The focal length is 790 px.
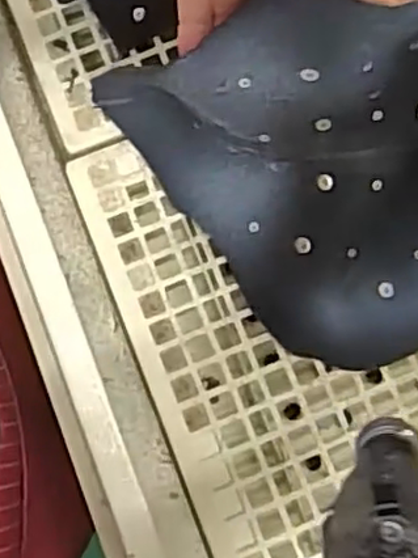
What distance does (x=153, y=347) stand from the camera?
0.37m

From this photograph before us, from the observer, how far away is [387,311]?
36.7 centimetres

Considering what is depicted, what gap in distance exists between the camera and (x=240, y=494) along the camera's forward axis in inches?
14.36

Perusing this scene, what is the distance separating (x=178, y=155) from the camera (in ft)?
1.21

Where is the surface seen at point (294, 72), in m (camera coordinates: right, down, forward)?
(0.032, -0.077, 0.290)

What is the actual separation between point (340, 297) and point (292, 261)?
0.084 ft

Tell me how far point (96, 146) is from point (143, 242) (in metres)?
0.05

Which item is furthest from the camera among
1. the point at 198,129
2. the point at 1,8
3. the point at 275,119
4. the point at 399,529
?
the point at 1,8

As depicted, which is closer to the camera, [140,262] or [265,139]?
[265,139]

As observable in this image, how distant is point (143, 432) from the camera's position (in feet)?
1.21

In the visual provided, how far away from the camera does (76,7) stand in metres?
0.40

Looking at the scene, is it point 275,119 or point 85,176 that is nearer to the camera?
point 275,119

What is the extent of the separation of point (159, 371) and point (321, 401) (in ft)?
0.25

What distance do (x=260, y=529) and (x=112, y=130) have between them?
0.20 metres

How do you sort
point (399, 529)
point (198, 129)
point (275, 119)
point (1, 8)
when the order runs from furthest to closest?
point (1, 8)
point (198, 129)
point (275, 119)
point (399, 529)

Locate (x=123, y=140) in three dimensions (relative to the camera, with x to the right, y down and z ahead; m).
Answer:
(-0.042, -0.067, 0.381)

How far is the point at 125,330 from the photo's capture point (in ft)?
1.22

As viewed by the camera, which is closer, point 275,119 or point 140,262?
point 275,119

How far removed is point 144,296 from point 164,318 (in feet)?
0.05

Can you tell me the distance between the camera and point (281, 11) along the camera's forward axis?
0.27 m

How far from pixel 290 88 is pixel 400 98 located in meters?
0.05

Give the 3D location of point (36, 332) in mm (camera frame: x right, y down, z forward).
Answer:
(-82, 25, 382)

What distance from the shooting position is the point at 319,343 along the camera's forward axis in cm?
36.1
